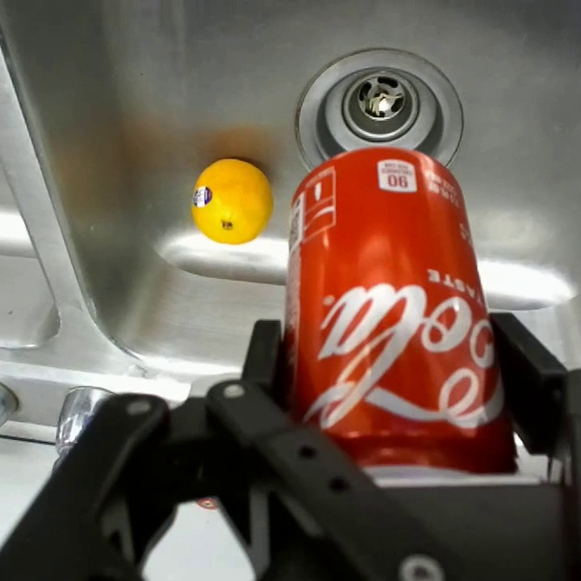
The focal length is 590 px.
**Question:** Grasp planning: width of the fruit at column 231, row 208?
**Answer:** 0.056 m

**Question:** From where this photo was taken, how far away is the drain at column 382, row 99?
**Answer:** 0.424 m

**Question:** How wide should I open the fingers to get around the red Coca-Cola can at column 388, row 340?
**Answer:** 0.051 m

